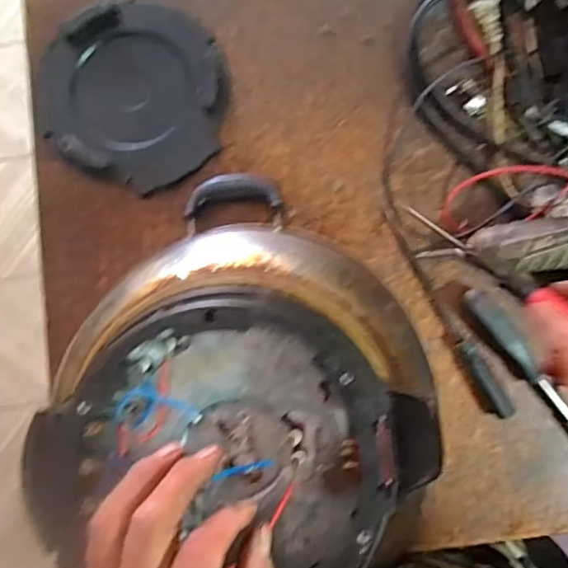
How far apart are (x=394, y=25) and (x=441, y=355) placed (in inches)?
12.73

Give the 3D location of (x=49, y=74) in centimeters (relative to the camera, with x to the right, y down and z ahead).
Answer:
(-23.0, -20.6, 56.4)

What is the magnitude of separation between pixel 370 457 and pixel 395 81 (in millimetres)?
372

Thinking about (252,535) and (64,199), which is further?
(64,199)

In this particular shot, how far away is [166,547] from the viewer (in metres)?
0.310

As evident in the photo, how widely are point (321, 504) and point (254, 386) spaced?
0.292 feet

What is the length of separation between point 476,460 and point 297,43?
435 millimetres

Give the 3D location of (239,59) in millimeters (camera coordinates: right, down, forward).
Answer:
(-44, -223, 563)

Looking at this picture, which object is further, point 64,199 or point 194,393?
point 64,199

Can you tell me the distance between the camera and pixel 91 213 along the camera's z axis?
1.841ft

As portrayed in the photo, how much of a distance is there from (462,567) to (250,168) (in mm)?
412

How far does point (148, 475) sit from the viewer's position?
0.327 meters

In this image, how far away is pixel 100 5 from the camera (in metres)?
0.570

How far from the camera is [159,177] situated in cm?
56.7

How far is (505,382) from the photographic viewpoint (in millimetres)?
528

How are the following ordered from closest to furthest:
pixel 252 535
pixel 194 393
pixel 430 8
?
pixel 252 535
pixel 194 393
pixel 430 8

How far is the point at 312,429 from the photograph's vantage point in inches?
15.35

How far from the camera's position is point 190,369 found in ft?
1.299

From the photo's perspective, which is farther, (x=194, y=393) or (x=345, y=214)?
(x=345, y=214)

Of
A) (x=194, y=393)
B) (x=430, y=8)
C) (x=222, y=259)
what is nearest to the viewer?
(x=194, y=393)

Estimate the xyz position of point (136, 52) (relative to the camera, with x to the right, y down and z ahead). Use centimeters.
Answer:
(-14.6, -22.9, 56.3)

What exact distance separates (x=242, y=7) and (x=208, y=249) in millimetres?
272

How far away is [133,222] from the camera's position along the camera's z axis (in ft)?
1.828
